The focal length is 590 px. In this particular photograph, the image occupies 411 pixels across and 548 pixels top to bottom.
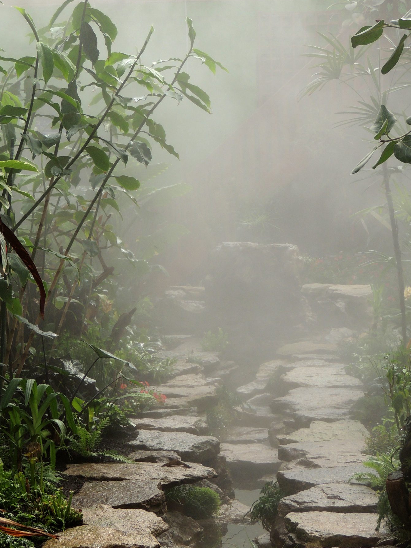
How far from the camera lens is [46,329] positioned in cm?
358

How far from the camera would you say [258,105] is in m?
8.53

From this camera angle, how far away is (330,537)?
2.46m

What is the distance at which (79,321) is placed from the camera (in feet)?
13.8

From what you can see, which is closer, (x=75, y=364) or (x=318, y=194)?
(x=75, y=364)

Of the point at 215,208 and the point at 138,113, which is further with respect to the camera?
the point at 215,208

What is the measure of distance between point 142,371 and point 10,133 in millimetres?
3014

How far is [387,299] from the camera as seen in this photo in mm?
6315

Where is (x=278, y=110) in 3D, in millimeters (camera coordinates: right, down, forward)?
(1066, -2376, 8465)

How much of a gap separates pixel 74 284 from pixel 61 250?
0.41m

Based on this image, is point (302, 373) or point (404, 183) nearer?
point (302, 373)

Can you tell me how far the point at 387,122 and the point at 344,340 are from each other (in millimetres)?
5312

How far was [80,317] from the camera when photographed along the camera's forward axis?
4.21 metres

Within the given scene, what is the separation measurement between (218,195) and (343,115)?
2156 millimetres

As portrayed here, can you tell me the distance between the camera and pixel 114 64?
9.53 ft

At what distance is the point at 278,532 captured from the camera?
2.84 m

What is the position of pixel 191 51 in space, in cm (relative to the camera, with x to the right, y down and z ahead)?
(-7, -111, 293)

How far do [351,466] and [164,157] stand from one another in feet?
20.2

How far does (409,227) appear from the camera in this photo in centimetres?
651

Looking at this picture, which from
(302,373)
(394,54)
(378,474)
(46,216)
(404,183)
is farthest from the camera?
(404,183)

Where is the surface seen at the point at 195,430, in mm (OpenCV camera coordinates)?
(-64, 1064, 4083)

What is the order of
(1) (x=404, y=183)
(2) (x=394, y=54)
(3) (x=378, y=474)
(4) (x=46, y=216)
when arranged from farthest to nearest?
(1) (x=404, y=183) → (4) (x=46, y=216) → (3) (x=378, y=474) → (2) (x=394, y=54)

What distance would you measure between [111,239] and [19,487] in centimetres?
195
